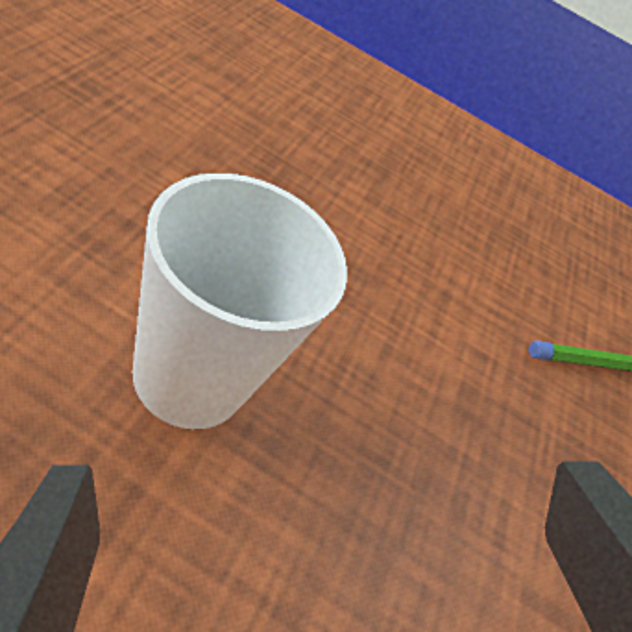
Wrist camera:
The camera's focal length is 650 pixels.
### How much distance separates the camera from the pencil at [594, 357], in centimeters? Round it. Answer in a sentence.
The pencil at [594, 357] has a depth from the camera of 38 centimeters.

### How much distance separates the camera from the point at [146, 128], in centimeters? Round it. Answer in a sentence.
The point at [146, 128] has a depth from the camera of 36 centimeters.

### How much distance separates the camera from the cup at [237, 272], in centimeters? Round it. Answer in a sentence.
The cup at [237, 272] has a depth from the camera of 26 centimeters.

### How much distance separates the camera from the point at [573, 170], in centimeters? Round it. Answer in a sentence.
The point at [573, 170] has a depth from the camera of 269 centimeters.

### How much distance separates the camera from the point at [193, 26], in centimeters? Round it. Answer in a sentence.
The point at [193, 26] has a depth from the camera of 45 centimeters.

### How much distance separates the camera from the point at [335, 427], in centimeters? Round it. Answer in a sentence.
The point at [335, 427] has a depth from the camera of 29 centimeters.

